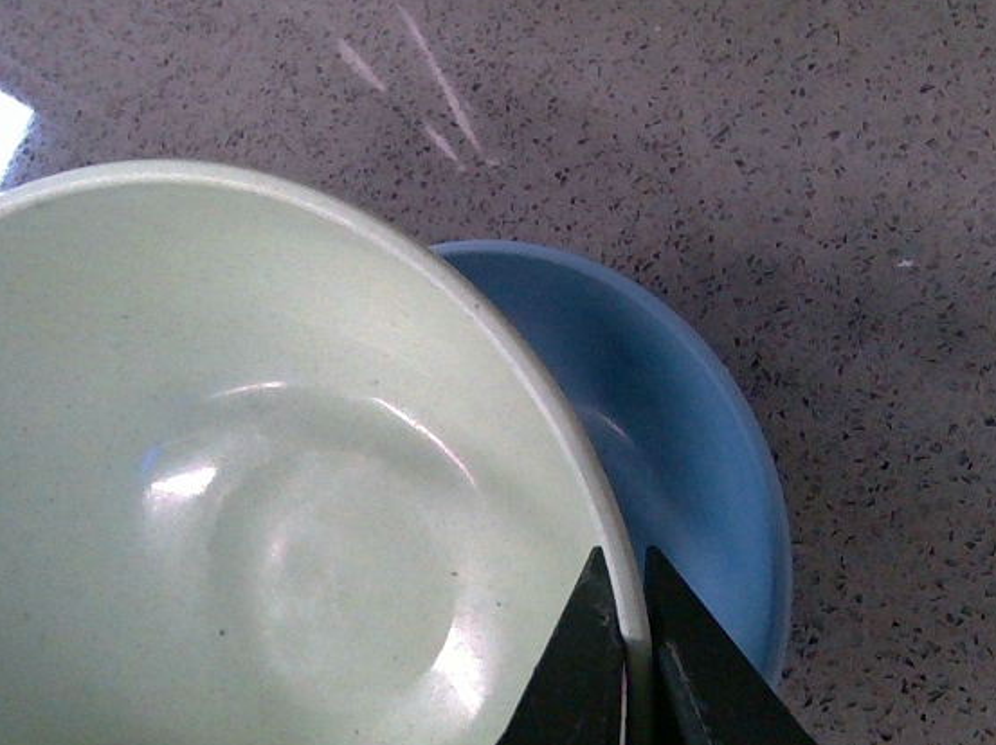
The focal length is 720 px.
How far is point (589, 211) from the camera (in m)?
0.211
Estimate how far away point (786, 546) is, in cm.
12.4
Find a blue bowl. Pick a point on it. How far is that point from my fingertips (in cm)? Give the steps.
Where the fingertips would meet: at (603, 567), depth ≈ 10.0 cm
Blue bowl: at (631, 335), depth ≈ 14.8 cm
Forward = object depth − fingertip depth = 14.8 − 10.0 = 4.8 cm
Right of the fingertips ≈ 1.0 cm
Down from the fingertips ≈ -3.7 cm
Total distance = √(forward² + right² + down²) = √(4.8² + 1.0² + (-3.7)²) = 6.1 cm
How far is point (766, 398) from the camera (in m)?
0.186
